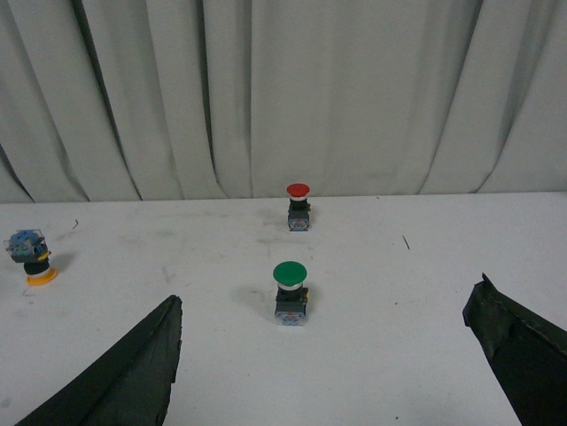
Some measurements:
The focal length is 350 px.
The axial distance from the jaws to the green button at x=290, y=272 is 9.3 in.
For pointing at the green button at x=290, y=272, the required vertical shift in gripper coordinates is down.
